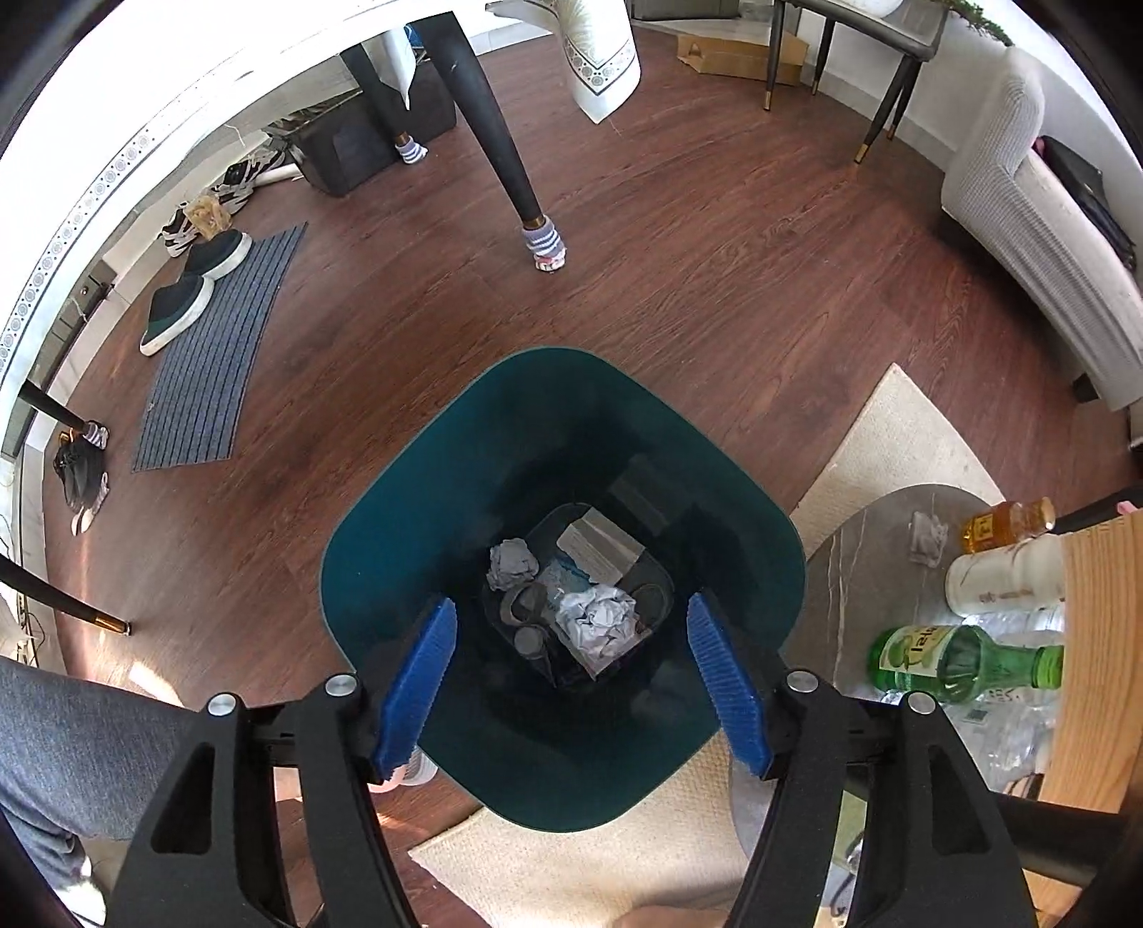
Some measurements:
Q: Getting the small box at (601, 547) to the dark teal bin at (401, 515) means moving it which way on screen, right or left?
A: left
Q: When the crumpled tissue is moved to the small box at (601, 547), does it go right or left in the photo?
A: left
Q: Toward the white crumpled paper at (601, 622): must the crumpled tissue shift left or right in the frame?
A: left
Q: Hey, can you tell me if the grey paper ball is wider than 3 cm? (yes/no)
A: yes
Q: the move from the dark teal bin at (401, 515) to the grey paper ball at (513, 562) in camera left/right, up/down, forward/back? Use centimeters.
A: 5.0 cm to the right, then 6.2 cm down, then 17.7 cm forward
